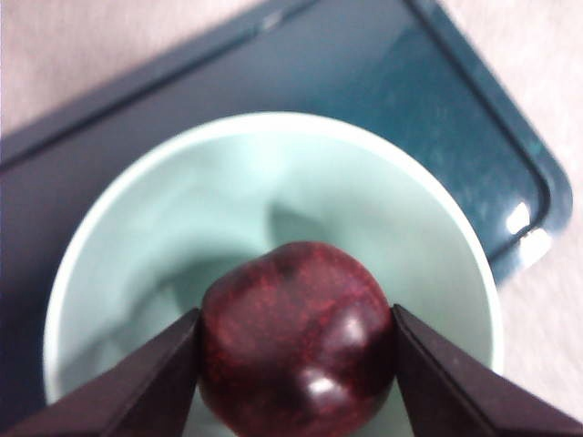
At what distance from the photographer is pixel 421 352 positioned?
0.308 feet

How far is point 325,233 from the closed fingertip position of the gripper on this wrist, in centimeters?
4.9

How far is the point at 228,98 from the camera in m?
0.177

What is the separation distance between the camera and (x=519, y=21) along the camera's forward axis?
0.216m

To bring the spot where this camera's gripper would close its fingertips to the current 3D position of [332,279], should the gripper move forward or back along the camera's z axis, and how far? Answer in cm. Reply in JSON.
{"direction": "back", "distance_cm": 1.8}

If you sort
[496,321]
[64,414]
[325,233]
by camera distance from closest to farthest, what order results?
[64,414]
[496,321]
[325,233]

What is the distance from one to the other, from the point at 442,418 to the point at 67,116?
0.163m

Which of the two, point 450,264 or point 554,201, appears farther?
point 554,201

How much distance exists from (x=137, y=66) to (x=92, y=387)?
13.6 centimetres

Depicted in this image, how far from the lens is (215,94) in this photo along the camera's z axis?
177mm

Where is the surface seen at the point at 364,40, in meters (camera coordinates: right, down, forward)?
(0.031, -0.084, 0.194)

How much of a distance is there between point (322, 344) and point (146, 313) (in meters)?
0.073

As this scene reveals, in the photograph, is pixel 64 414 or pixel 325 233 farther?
pixel 325 233

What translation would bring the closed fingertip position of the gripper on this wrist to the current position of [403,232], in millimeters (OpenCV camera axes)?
(34, -25, 16)

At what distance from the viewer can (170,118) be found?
0.171 m

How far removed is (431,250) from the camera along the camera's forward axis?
0.434 feet

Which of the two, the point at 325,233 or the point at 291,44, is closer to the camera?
the point at 325,233

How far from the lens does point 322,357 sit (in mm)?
93

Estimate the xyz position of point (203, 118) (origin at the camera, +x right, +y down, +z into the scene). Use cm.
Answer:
(-4.0, -4.2, 17.4)

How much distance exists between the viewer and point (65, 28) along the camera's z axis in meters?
0.173

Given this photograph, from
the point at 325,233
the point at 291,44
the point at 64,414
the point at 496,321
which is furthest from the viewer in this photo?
the point at 291,44

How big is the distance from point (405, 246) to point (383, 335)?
4.5 cm

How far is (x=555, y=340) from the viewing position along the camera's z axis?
18.9 centimetres

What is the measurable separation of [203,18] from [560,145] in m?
0.182

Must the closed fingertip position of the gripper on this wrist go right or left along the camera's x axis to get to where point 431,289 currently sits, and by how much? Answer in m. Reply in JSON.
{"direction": "right", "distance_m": 0.043}

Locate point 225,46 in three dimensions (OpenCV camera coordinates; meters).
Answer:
(-0.032, -0.075, 0.181)

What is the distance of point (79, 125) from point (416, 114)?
5.66 inches
